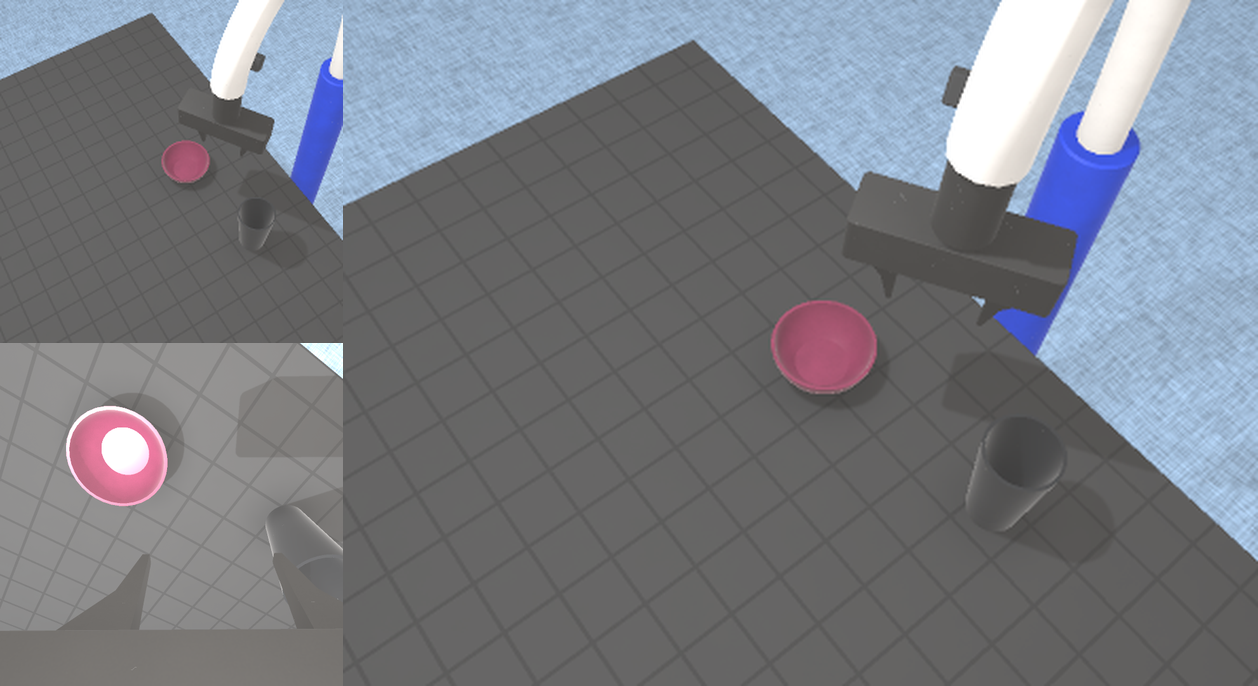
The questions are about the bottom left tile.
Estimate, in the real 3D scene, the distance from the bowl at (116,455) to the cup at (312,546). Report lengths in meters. 0.209
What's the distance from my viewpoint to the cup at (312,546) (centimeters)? 20.8
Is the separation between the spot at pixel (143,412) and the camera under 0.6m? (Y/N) Y
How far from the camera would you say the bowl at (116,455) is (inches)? 11.1
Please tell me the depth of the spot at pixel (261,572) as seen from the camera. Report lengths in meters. 0.341
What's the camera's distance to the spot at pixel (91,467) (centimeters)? 27.8
